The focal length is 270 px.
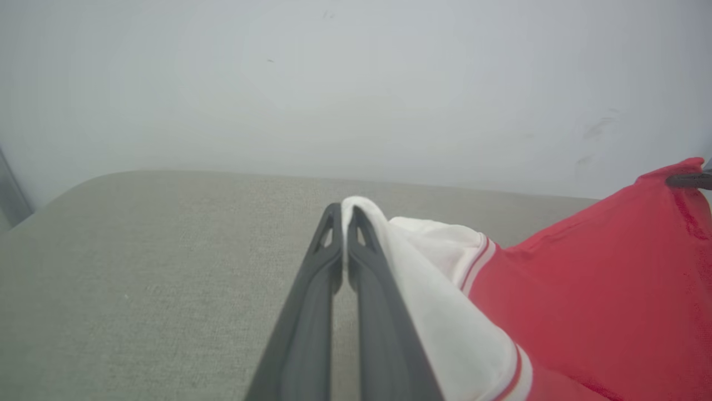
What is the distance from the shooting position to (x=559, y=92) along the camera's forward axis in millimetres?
639

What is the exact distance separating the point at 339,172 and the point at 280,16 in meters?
0.345

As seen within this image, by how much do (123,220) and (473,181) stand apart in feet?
2.433

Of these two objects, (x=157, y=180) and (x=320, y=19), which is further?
(x=320, y=19)

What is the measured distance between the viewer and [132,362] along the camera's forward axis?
191 mm

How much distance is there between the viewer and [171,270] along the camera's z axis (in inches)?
10.41

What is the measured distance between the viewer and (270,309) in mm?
243

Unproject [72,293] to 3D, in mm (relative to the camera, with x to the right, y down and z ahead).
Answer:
(-258, 92, 230)

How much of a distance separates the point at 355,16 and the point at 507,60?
0.344 meters

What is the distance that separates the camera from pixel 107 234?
0.298 meters

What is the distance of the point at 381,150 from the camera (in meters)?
0.662

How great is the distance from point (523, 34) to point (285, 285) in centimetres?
67.5

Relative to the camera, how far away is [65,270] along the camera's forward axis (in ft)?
0.821

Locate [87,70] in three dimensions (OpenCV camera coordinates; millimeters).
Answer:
(-539, -243, 510)

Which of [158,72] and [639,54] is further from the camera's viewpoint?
[639,54]

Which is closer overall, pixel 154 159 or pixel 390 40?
pixel 390 40

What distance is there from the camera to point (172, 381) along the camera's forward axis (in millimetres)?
185
